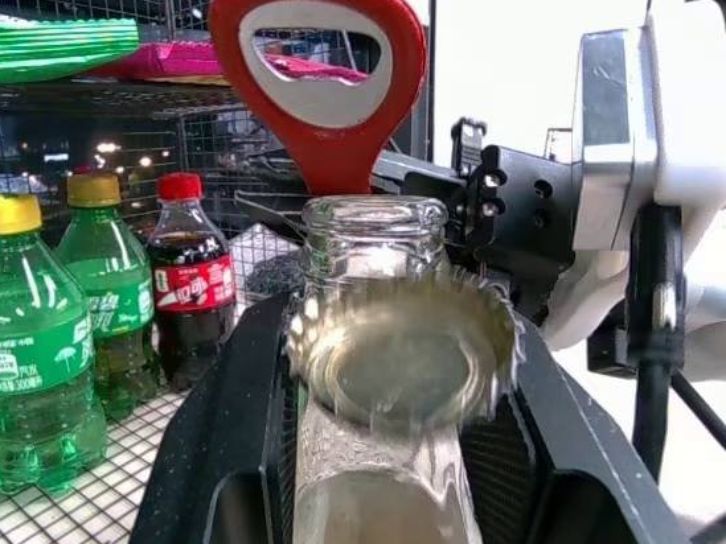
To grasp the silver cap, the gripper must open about 3 centimeters.
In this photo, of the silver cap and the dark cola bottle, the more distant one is the dark cola bottle.
